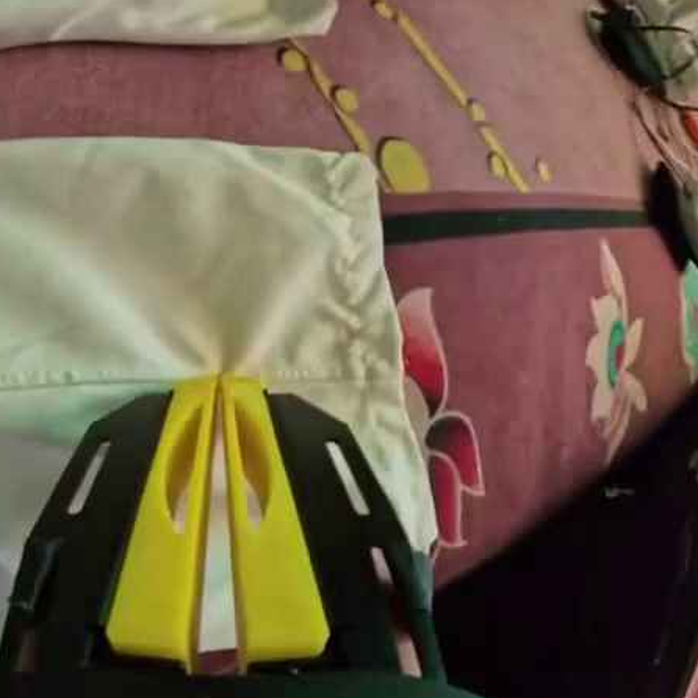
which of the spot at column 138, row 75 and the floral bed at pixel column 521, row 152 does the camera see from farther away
The floral bed at pixel column 521, row 152

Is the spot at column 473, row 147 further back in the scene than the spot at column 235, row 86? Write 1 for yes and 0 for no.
1

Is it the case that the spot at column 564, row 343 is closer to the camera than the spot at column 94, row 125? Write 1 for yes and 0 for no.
0

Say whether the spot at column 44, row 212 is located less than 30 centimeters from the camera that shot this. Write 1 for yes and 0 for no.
1

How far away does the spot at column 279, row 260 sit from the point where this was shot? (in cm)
20.0 centimeters

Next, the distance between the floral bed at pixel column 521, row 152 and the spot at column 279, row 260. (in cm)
24.9 centimeters

